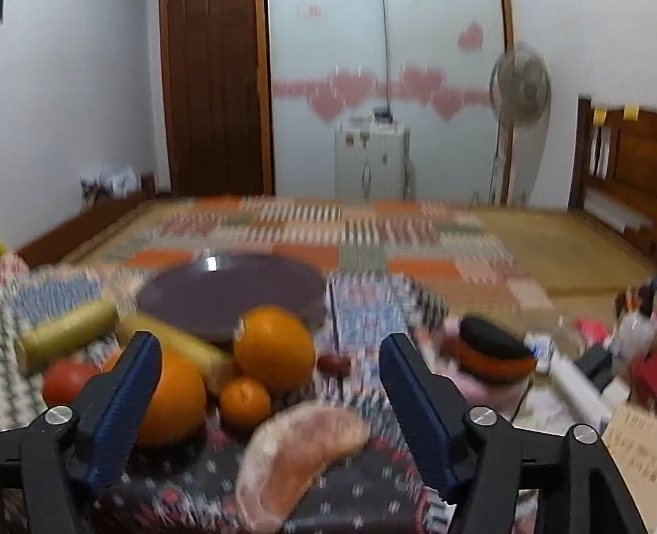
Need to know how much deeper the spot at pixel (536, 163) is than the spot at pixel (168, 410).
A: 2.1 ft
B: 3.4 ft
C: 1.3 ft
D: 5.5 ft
D
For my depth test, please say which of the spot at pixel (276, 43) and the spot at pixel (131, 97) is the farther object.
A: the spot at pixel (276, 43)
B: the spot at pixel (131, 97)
B
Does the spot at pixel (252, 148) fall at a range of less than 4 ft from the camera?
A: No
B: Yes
A
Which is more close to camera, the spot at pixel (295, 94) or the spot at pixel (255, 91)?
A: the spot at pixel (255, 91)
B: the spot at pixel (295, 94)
B
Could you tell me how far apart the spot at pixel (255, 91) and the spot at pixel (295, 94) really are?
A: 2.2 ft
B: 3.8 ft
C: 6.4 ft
A
